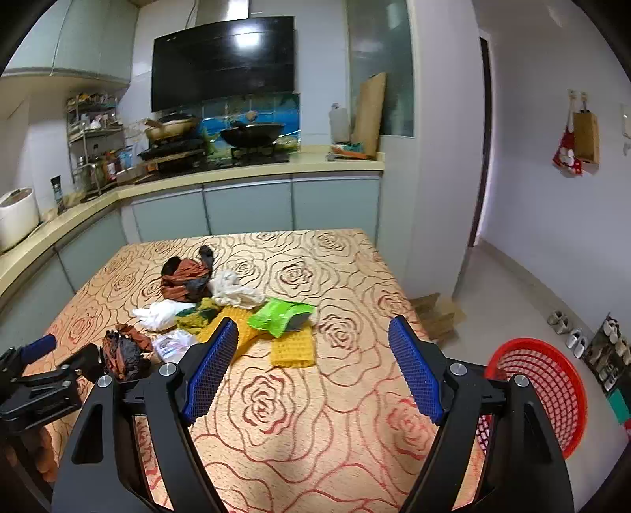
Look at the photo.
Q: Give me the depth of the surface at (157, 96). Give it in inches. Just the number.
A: 36.9
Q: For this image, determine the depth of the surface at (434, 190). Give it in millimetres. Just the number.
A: 747
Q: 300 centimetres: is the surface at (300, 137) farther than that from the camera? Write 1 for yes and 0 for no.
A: 0
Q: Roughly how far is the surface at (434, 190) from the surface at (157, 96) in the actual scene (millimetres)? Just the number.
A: 1492
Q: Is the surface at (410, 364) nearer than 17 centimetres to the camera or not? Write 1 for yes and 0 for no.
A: 1
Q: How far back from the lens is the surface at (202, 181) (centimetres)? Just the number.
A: 86.3
